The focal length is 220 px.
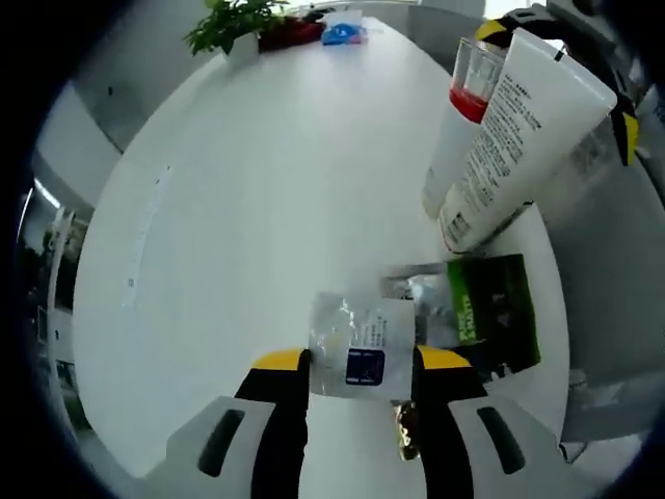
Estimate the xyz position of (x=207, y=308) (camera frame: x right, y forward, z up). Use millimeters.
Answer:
(-153, 189, -54)

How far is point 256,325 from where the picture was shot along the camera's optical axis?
181 millimetres

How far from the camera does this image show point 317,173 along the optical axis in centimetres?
23.7

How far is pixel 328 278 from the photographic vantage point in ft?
0.632

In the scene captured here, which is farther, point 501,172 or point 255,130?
point 255,130

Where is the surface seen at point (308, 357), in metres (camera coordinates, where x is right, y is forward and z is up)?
(-0.025, 0.109, -0.055)

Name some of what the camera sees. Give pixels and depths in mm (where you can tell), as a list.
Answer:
- white table [260,187]: 237 mm
- white sachet [358,348]: 124 mm
- potted plant [234,23]
- small gold sachet [405,426]: 141 mm
- green sachet [488,307]: 168 mm
- white tube [520,135]: 60 mm

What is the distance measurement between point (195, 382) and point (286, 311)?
0.140 meters

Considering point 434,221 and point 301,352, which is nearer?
point 301,352

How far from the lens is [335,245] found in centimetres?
20.3

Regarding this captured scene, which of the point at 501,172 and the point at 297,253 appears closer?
the point at 501,172

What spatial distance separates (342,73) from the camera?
1.127 feet

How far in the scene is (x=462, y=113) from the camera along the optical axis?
0.098 metres

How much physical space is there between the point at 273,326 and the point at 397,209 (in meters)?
0.161

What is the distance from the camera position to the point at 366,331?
0.128 meters

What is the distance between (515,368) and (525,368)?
14 mm

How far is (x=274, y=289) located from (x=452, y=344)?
0.164 meters

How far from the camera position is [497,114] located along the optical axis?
0.070 metres
